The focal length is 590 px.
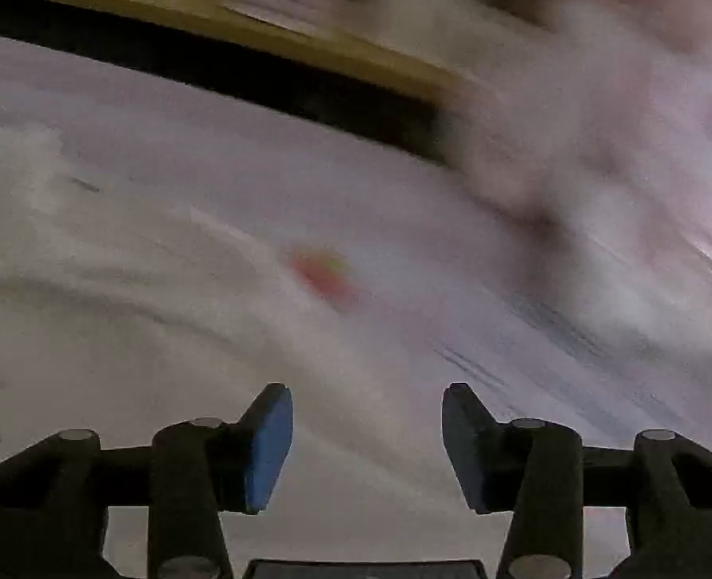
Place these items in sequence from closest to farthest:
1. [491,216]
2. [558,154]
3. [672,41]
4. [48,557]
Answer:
[48,557] → [672,41] → [558,154] → [491,216]

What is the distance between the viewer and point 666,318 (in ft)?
0.83

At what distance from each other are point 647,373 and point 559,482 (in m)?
0.24

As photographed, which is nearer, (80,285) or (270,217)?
(80,285)

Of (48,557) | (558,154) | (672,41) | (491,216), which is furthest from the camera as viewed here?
(491,216)

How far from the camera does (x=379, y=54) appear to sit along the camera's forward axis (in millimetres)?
331

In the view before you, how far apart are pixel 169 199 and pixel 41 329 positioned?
90 millimetres

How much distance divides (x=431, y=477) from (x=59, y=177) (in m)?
0.23

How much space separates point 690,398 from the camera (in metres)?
0.27

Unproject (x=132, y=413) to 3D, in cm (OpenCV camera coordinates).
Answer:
(-8.5, 4.8, 21.4)

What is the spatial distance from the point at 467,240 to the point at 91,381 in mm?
194

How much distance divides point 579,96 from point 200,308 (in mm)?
199

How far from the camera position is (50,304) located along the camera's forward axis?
23.3 cm

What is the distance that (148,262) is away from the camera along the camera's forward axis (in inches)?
10.00

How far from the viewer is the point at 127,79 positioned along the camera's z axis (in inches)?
12.63

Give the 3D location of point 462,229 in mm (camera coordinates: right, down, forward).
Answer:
(56, -31, 309)

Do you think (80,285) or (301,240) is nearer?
(80,285)

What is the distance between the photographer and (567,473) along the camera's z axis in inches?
3.04

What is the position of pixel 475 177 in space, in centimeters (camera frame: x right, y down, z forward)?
(6.6, -6.2, 32.1)

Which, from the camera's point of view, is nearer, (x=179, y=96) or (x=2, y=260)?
(x=2, y=260)

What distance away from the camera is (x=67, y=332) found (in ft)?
0.74

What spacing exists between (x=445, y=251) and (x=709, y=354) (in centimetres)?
14.8

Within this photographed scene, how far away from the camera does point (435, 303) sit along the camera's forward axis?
278 mm
